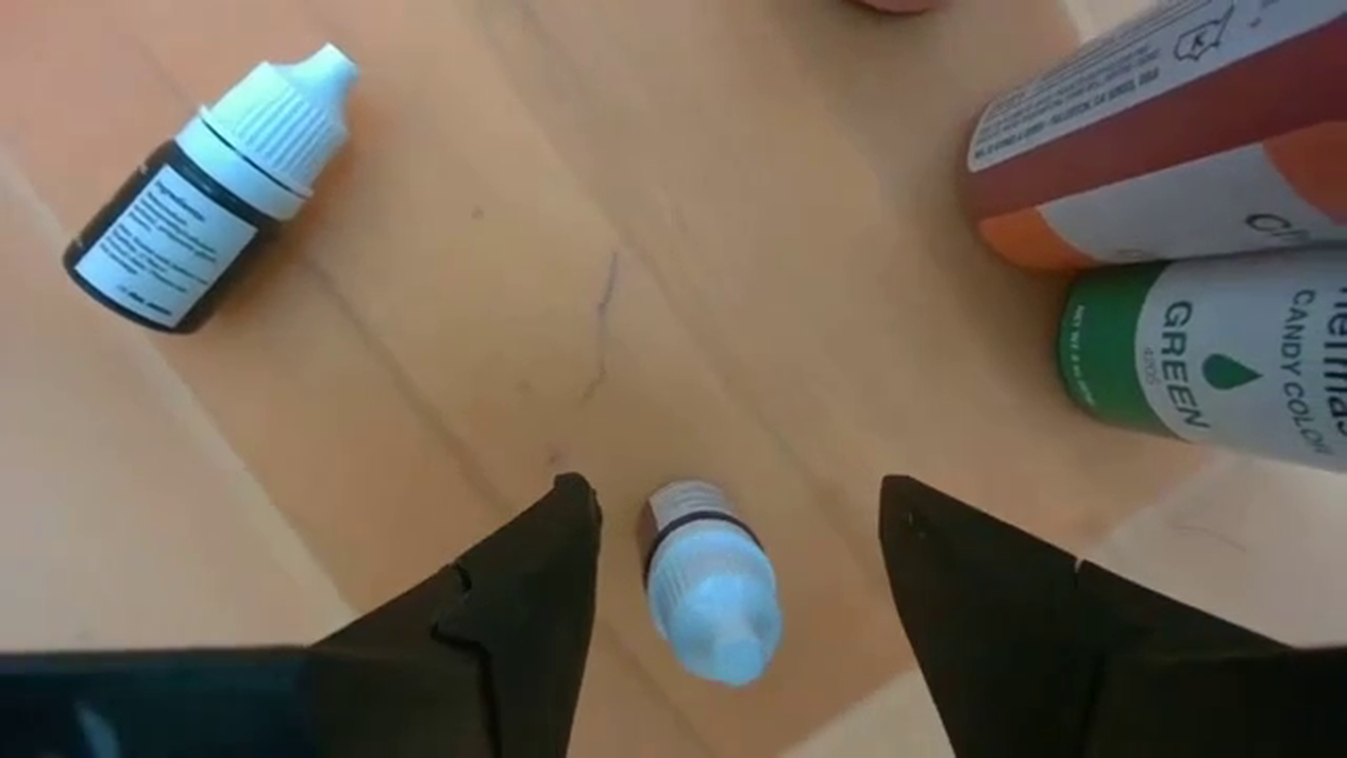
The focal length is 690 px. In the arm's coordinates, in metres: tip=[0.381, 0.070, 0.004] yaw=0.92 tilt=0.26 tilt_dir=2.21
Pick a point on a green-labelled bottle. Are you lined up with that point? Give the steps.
Green-labelled bottle: pixel (1211, 380)
Going straight down, the gripper lands at: (743, 500)
Error right in the image ~ 0.061 m
Error up in the image ~ 0.020 m
Image right, in the arm's axes = (cos(yaw), sin(yaw)) = (cos(0.92), sin(0.92)) = (0.606, 0.796)
Image up, in the arm's axes = (-sin(yaw), cos(yaw)) = (-0.796, 0.606)
Move = error right * image right + error up * image up = 0.061 * (0.606, 0.796) + 0.020 * (-0.796, 0.606) = (0.021, 0.061) m
Target = tip + move = (0.381, 0.070) + (0.021, 0.061) = (0.402, 0.131) m
Distance to move = sqrt(0.021**2 + 0.061**2) = 0.065 m
Lined up (within 0.02 m)? 0.065 >= 0.02, so no
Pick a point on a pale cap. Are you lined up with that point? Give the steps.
Pale cap: pixel (706, 584)
Going straight down, the gripper lands at: (743, 500)
Error right in the image ~ -0.009 m
Error up in the image ~ -0.005 m
Image right, in the arm's axes = (cos(yaw), sin(yaw)) = (cos(0.92), sin(0.92)) = (0.606, 0.796)
Image up, in the arm's axes = (-sin(yaw), cos(yaw)) = (-0.796, 0.606)
Move = error right * image right + error up * image up = -0.009 * (0.606, 0.796) + (-0.005) * (-0.796, 0.606) = (-0.001, -0.010) m
Target = tip + move = (0.381, 0.070) + (-0.001, -0.010) = (0.380, 0.060) m
Distance to move = sqrt((-0.001)**2 + (-0.010)**2) = 0.010 m
Lined up (within 0.02 m)? 0.010 < 0.02, so yes
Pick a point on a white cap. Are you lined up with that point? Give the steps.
White cap: pixel (278, 127)
Going straight down, the gripper lands at: (743, 500)
Error right in the image ~ -0.068 m
Error up in the image ~ 0.056 m
Image right, in the arm's axes = (cos(yaw), sin(yaw)) = (cos(0.92), sin(0.92)) = (0.606, 0.796)
Image up, in the arm's axes = (-sin(yaw), cos(yaw)) = (-0.796, 0.606)
Move = error right * image right + error up * image up = -0.068 * (0.606, 0.796) + 0.056 * (-0.796, 0.606) = (-0.086, -0.020) m
Target = tip + move = (0.381, 0.070) + (-0.086, -0.020) = (0.295, 0.050) m
Distance to move = sqrt((-0.086)**2 + (-0.020)**2) = 0.088 m
Lined up (within 0.02 m)? 0.088 >= 0.02, so no
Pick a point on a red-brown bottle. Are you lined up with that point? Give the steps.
Red-brown bottle: pixel (1160, 137)
Going straight down, the gripper lands at: (743, 500)
Error right in the image ~ 0.045 m
Error up in the image ~ 0.051 m
Image right, in the arm's axes = (cos(yaw), sin(yaw)) = (cos(0.92), sin(0.92)) = (0.606, 0.796)
Image up, in the arm's axes = (-sin(yaw), cos(yaw)) = (-0.796, 0.606)
Move = error right * image right + error up * image up = 0.045 * (0.606, 0.796) + 0.051 * (-0.796, 0.606) = (-0.013, 0.067) m
Target = tip + move = (0.381, 0.070) + (-0.013, 0.067) = (0.368, 0.137) m
Distance to move = sqrt((-0.013)**2 + 0.067**2) = 0.068 m
Lined up (within 0.02 m)? 0.068 >= 0.02, so no
